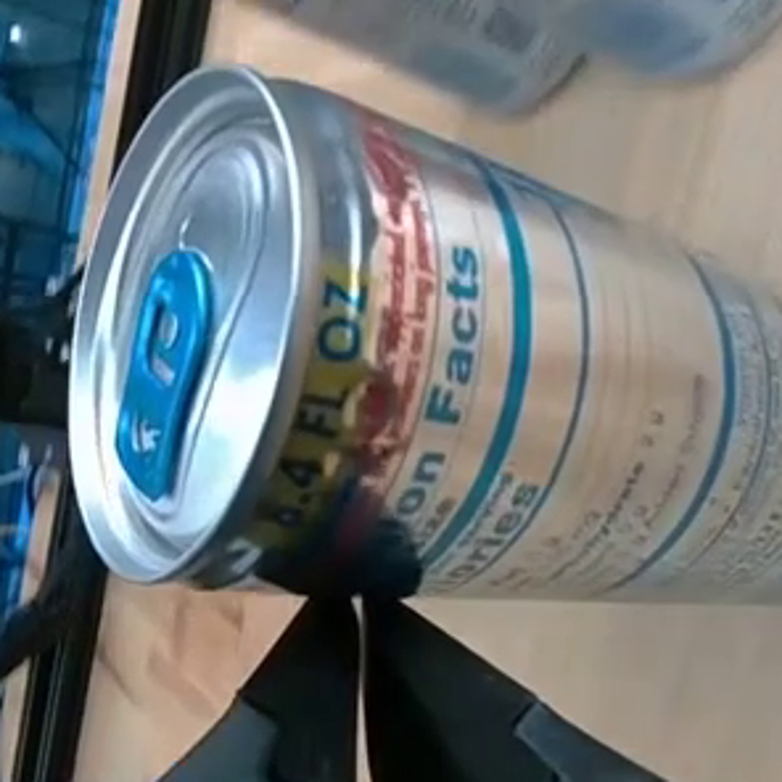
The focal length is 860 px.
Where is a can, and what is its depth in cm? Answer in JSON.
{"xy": [431, 392], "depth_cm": 8.9}
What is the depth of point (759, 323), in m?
0.12
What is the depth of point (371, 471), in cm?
9.0
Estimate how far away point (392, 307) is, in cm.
8.5
